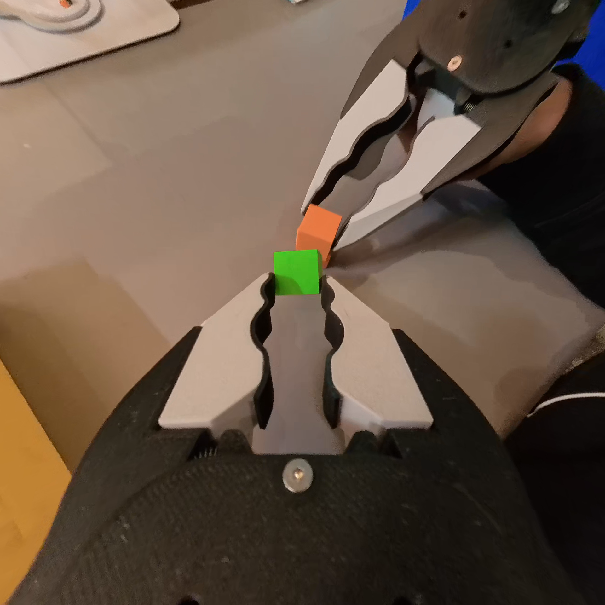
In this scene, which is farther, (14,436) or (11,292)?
(11,292)

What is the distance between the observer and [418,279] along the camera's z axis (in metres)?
0.228

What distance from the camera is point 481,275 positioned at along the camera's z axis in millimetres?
235

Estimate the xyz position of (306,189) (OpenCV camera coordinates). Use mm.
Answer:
(4, -111, 250)

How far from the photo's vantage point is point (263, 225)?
23.3 centimetres

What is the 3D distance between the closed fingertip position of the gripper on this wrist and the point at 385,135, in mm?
114

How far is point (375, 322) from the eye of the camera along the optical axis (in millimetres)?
98

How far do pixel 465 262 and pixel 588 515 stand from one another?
0.603ft

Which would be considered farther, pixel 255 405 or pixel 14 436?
pixel 14 436

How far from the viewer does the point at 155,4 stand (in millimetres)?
314

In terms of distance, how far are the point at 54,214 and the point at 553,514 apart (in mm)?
412

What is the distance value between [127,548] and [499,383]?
9.82 inches

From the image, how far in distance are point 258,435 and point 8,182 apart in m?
0.305

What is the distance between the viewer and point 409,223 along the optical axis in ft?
0.814

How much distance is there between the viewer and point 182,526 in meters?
0.044

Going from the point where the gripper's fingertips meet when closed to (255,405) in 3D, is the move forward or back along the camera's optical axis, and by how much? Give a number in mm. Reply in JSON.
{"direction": "back", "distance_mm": 84}

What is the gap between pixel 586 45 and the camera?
242 mm

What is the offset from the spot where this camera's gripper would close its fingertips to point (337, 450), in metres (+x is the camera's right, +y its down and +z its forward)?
(0.025, 0.119, 0.027)

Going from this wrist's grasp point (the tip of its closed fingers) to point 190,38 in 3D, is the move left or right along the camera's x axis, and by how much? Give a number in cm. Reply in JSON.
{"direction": "left", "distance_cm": 13.5}

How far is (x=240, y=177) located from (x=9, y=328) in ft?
0.715

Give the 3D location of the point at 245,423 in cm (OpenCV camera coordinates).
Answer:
(-1.6, 3.3, 6.9)

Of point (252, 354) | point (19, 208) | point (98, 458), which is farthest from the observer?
point (19, 208)

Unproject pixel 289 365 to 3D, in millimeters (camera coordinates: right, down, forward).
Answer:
(-10, 48, 195)

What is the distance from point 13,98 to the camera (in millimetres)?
253

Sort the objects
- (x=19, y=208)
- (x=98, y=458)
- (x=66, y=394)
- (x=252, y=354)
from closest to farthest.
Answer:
(x=98, y=458)
(x=252, y=354)
(x=66, y=394)
(x=19, y=208)

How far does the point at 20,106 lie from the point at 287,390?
1.237 ft

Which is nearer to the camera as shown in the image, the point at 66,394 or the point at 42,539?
the point at 42,539
